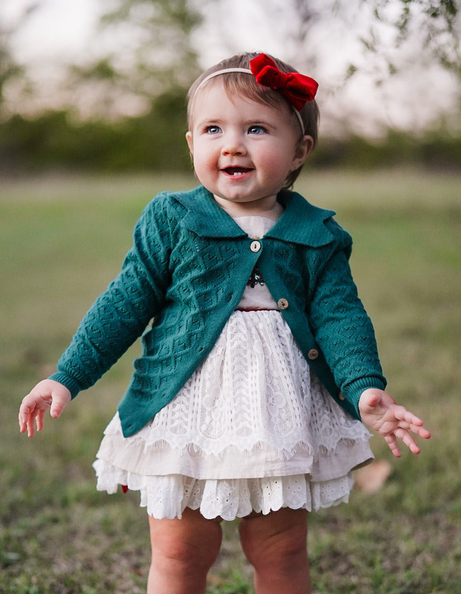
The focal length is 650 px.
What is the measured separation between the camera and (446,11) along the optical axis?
1839 mm

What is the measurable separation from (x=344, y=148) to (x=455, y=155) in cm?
287

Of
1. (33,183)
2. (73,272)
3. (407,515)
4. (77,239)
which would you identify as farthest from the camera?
(33,183)

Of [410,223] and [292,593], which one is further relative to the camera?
[410,223]

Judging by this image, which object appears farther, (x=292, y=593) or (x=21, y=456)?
(x=21, y=456)

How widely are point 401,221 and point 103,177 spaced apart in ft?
27.0

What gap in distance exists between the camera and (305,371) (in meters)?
1.61

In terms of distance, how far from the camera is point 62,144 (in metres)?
18.0

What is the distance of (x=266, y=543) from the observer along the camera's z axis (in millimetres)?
1668

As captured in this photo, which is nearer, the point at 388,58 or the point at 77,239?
the point at 388,58

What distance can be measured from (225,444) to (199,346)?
0.24 meters

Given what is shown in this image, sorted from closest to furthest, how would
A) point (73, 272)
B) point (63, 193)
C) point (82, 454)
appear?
point (82, 454)
point (73, 272)
point (63, 193)

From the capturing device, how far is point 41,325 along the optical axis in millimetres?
5036

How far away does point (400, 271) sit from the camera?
22.6 feet

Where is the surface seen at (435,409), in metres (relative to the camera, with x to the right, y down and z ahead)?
(1.04, 0.57, 3.28)

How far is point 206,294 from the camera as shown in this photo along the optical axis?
159 cm

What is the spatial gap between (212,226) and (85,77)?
15407 millimetres

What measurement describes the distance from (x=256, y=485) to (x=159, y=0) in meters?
10.4

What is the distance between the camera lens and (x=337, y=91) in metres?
2.02

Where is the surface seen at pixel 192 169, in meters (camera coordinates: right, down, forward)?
(-0.11, -0.35, 1.80)

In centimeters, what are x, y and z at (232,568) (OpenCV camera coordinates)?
(1, 90, 215)

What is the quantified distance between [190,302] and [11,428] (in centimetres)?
194

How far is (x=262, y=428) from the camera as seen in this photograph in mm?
1446
